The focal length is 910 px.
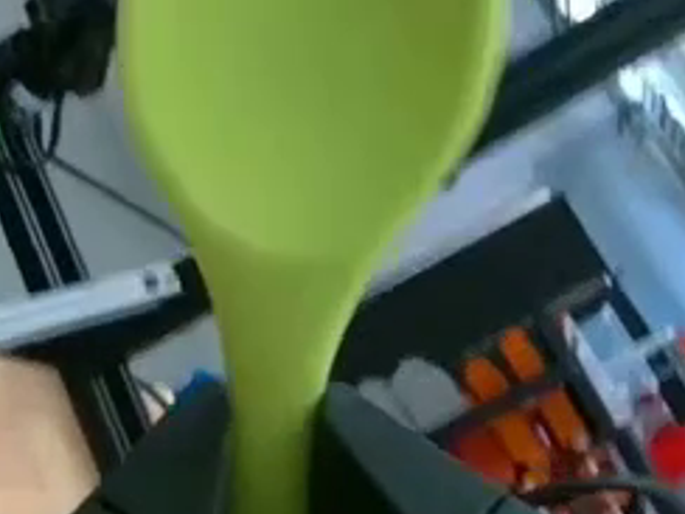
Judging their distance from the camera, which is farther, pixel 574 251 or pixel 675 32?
pixel 574 251

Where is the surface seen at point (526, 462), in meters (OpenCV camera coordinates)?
(0.456, 0.524, 2.436)

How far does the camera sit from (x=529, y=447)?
96.30 inches

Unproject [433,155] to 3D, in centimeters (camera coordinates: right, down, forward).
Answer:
(0.9, -1.1, 9.8)

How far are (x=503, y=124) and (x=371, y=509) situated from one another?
50.8 centimetres

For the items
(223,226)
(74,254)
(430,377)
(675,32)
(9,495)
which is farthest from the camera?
(430,377)

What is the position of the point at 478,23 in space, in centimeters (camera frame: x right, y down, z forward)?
(1.3, -2.4, 9.7)

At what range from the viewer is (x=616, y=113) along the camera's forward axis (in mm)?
5134

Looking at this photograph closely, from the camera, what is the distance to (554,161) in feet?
16.816

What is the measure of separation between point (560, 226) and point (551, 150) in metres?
1.060

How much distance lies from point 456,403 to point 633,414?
1.436 feet

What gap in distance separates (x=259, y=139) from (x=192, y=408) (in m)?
0.030

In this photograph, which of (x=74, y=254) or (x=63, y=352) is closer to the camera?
(x=63, y=352)

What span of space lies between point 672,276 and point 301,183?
15.562 feet

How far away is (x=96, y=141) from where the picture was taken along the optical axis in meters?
3.842

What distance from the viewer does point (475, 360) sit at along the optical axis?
2.648 metres

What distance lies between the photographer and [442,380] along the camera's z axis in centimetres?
265.2

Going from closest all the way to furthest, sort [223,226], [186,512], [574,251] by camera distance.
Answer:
[186,512], [223,226], [574,251]

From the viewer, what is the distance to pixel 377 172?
9.8cm

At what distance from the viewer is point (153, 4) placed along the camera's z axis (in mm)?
95

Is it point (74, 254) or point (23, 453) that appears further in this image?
point (74, 254)

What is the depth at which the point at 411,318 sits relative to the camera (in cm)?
428.0

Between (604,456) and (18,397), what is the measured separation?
198.8 cm
